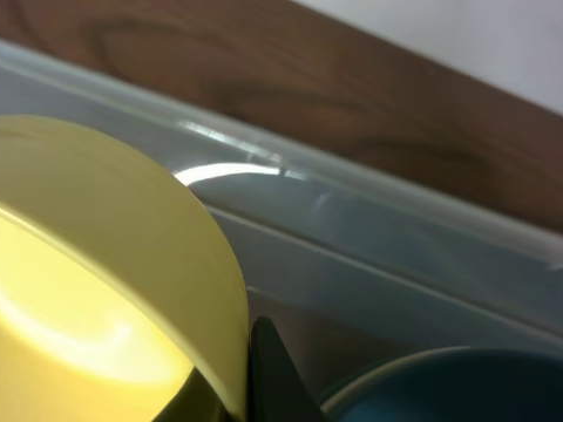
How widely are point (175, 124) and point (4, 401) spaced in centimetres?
18.5

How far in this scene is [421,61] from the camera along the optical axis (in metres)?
0.292

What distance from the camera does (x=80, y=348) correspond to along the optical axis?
0.397 feet

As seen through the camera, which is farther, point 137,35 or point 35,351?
point 137,35

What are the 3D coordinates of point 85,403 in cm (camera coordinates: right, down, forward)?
(-6.4, 6.3, 11.7)

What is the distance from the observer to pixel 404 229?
9.62 inches

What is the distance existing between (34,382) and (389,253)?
0.630ft

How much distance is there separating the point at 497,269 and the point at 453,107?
115 mm

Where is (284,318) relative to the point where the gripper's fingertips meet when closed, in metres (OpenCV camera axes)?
(0.011, 0.026, 0.122)

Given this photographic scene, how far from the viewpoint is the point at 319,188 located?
0.811 ft

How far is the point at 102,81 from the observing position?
25.6 cm

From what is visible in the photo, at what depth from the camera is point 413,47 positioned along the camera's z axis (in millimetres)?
291

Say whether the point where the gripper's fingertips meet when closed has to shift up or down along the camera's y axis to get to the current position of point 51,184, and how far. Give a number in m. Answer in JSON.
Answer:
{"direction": "up", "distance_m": 0.039}

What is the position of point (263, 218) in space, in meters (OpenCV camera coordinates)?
(-0.012, 0.005, 0.236)

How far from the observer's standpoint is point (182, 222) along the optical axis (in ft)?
0.272

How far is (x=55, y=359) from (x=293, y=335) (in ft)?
0.412

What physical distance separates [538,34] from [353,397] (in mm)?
260

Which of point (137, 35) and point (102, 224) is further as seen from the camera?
point (137, 35)

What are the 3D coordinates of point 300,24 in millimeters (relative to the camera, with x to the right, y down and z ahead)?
(14, -143, 292)

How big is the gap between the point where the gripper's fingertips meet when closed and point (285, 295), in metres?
0.128

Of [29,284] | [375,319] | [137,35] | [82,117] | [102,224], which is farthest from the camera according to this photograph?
[137,35]

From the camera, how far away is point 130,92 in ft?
0.837

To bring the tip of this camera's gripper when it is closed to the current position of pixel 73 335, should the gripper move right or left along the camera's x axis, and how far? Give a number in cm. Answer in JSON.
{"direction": "left", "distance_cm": 5.9}

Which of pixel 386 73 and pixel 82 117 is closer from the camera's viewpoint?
pixel 82 117

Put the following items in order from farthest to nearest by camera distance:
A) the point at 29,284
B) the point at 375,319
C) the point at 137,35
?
1. the point at 137,35
2. the point at 375,319
3. the point at 29,284

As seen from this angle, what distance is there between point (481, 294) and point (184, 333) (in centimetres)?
22.1

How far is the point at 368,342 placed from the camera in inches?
8.60
